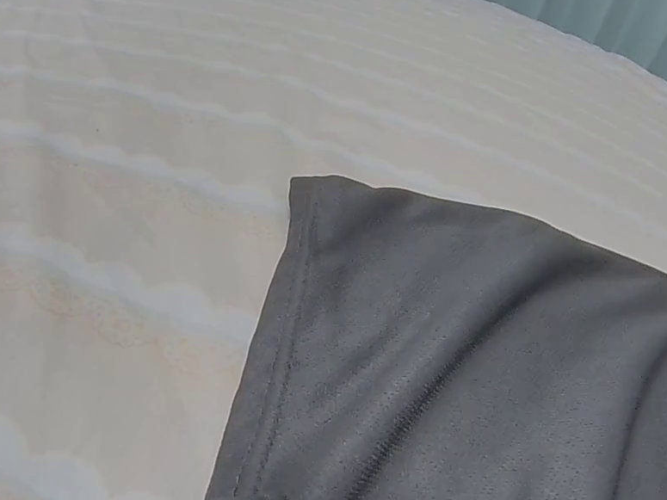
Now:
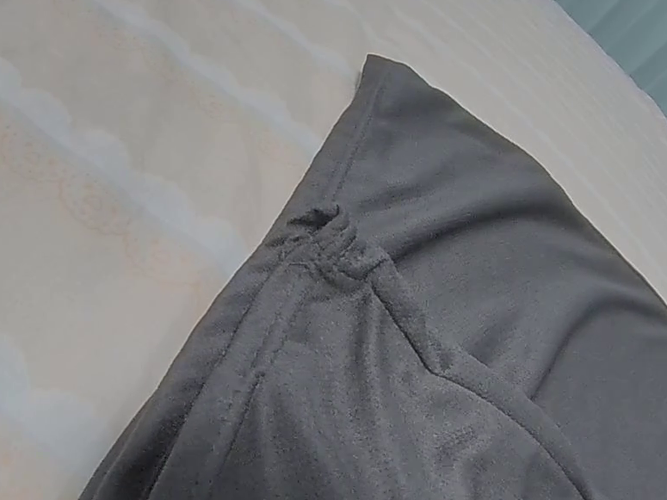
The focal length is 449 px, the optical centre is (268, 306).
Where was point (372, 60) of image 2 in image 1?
[296, 185]
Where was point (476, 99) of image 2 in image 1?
[440, 162]
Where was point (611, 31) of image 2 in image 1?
[557, 8]
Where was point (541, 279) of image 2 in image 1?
[579, 370]
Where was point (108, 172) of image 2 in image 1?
[6, 467]
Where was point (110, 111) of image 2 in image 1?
[0, 382]
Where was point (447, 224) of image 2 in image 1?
[438, 367]
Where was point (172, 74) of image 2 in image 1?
[65, 303]
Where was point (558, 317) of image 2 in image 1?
[613, 410]
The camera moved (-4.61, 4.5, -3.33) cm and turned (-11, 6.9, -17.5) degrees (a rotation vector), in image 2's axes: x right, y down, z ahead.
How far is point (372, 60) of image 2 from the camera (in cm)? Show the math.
Same point in image 1: (296, 185)
Lens distortion: too large to triangulate
Depth ~ 23.7 cm
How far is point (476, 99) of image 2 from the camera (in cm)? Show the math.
Same point in image 1: (440, 162)
Lens distortion: too large to triangulate
Depth ~ 30.9 cm
